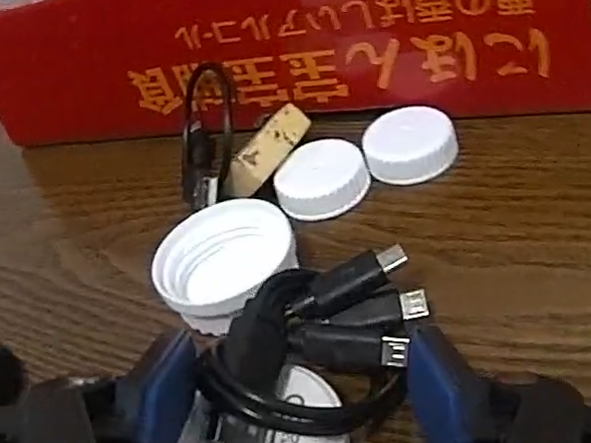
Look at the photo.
**Question:** For my lab report, what is the width of the cap seen at x=409, y=145? (in millimeters)
**Answer:** 29

**Question:** please estimate depth for the cap seen at x=409, y=145
(in millimeters)
**Answer:** 229

**Question:** How far is the box seen at x=547, y=10 from where the picture was taken? (in millimeters)
**Answer:** 207

